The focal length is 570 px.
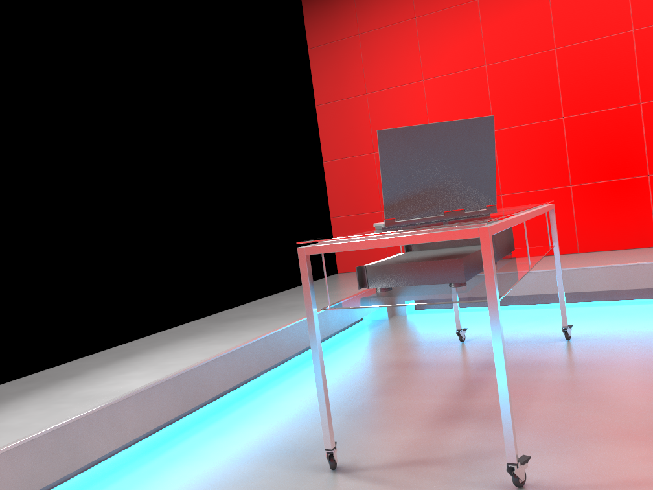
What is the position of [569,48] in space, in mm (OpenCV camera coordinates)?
(1746, -1406, 4121)

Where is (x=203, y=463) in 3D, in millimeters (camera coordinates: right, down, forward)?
(-406, 721, 1902)

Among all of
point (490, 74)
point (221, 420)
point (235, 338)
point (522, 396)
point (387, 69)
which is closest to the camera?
point (522, 396)

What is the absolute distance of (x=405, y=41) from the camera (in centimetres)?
466

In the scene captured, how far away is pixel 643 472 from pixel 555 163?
10.3 feet

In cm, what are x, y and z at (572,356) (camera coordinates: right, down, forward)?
(109, 49, 255)

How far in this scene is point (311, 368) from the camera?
2.94 meters

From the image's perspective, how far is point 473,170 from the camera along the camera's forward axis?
1.67 meters

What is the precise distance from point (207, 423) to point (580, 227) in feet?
10.3

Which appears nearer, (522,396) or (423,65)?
(522,396)

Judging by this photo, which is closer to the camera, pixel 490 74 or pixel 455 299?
pixel 455 299

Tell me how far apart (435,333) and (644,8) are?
8.74 feet

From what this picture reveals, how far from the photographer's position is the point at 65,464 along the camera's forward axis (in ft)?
5.56

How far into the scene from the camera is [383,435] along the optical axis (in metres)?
1.93

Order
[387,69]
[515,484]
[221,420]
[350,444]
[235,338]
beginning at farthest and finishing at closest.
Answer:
[387,69] → [235,338] → [221,420] → [350,444] → [515,484]

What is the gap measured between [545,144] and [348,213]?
1694mm

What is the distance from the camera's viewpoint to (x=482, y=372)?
2.49 meters

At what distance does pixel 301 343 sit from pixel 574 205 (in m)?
2.46

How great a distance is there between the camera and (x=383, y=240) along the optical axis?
5.06 ft

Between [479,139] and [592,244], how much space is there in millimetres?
2963

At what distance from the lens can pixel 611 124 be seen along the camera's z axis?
4046 millimetres

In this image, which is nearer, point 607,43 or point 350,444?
point 350,444

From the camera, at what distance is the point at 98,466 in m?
2.00
